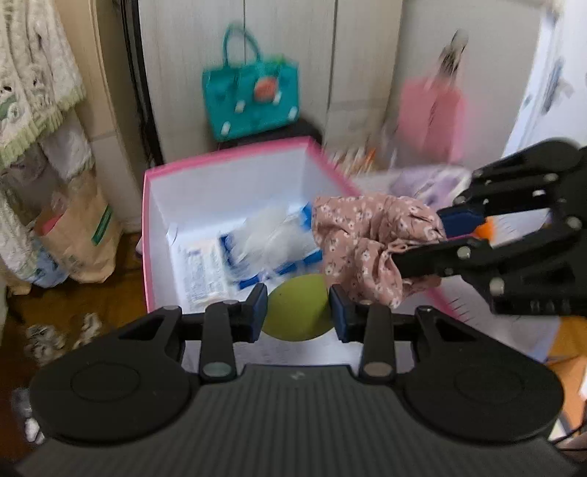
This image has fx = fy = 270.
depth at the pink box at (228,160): 30.7 centimetres
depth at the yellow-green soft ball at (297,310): 14.9 centimetres
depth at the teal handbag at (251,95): 74.7 centimetres
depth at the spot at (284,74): 74.5 centimetres
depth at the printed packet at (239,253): 30.5 centimetres
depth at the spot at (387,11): 84.4 centimetres
